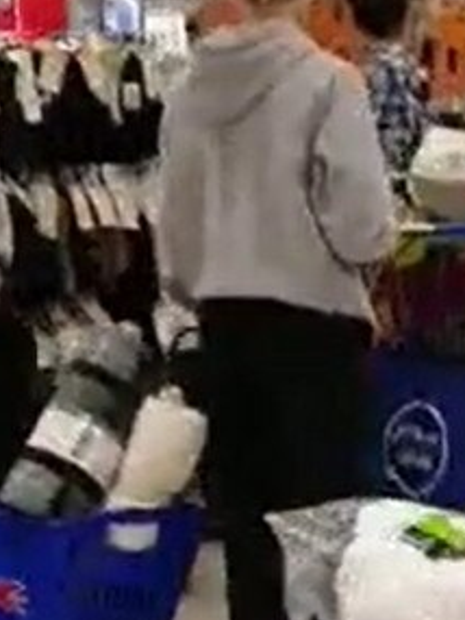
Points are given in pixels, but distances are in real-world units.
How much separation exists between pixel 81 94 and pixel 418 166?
84 cm

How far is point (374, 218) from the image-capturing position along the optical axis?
404 cm

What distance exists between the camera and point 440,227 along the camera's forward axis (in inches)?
209

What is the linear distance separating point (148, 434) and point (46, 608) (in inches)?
13.5

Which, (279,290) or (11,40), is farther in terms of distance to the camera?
(11,40)

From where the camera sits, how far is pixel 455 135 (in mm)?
5212

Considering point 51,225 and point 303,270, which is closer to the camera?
point 303,270

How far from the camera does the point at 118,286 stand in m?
5.57

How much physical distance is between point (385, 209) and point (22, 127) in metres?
1.50

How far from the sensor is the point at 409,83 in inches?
240

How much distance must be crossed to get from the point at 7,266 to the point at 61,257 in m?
0.74

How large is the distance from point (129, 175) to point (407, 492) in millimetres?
990

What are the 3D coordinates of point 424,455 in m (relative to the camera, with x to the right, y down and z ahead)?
(0.45, 0.34, 5.64)

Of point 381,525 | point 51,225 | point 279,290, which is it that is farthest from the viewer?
point 51,225

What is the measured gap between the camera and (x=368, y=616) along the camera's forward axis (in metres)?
2.49

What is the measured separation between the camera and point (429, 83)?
6.07 m

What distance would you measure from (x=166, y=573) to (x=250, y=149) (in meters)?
0.75

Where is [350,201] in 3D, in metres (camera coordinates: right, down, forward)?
(0.20, -0.18, 4.03)

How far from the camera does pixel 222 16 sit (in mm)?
4190

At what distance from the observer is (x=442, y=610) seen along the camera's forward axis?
96.4 inches

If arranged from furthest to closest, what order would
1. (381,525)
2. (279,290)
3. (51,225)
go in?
(51,225) > (279,290) > (381,525)

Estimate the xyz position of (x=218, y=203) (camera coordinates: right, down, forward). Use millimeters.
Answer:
(-24, -181, 4110)

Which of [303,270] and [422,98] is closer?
[303,270]
